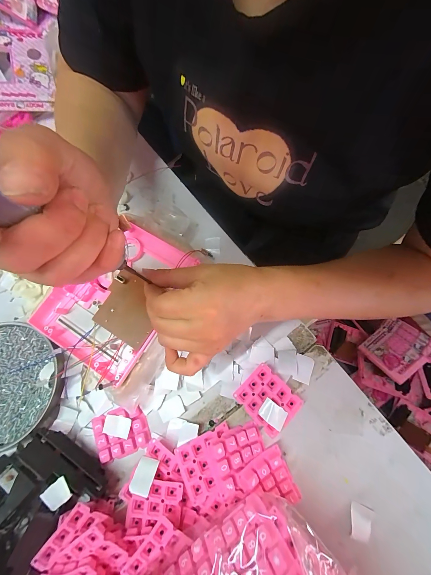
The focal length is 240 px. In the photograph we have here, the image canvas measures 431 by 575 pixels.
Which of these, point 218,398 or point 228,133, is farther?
point 218,398

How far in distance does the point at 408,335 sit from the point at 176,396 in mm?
932

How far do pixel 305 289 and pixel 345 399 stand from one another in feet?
0.47

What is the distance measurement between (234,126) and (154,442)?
32.2 centimetres

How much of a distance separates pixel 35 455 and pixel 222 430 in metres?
0.19

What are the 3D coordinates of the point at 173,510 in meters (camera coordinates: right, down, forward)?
(-0.040, 0.213, 0.226)

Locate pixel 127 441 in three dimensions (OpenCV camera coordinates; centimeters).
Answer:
(-9.7, 16.8, 25.8)

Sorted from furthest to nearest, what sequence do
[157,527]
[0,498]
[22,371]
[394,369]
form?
[394,369], [22,371], [0,498], [157,527]

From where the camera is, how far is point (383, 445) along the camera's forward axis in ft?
0.81

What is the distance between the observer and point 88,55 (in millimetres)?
239

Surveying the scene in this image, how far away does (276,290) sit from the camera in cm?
22.0

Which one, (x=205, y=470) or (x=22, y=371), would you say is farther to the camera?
(x=22, y=371)

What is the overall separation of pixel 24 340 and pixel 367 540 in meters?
0.42

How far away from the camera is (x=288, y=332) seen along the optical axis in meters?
0.29

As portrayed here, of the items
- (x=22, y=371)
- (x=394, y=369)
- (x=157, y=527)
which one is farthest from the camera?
(x=394, y=369)

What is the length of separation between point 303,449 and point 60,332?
0.30m

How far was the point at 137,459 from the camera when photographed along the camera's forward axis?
0.27 m

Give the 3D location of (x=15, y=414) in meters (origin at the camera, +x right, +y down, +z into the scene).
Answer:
(-0.230, 0.145, 0.271)

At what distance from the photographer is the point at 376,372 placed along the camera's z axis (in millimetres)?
820

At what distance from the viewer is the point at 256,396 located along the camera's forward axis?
0.26m

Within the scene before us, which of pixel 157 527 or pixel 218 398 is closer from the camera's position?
pixel 157 527

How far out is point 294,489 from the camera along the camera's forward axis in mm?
235

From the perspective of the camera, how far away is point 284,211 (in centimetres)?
31.9
